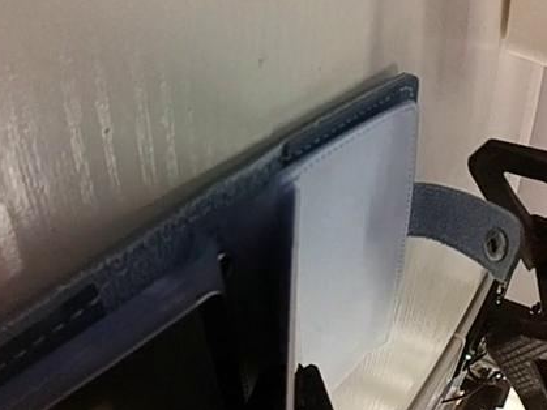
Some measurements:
Point (95,103) appears at a camera distance of 5.1 centimeters.
Looking through the camera, point (515,133) is about 38.0 centimeters away.
The camera is separated from point (461,364) by 52.3 centimeters.
The photo places point (192,92) at a depth of 6.3 centimeters.
The camera is separated from point (526,73) by 35.6 centimeters.
Measured from the camera, point (383,128) is 10.6 centimeters away.
Measured from the camera, point (153,217) is 6.5 centimeters away.
Point (153,217) lies at a distance from point (515,133) of about 40.7 centimeters.
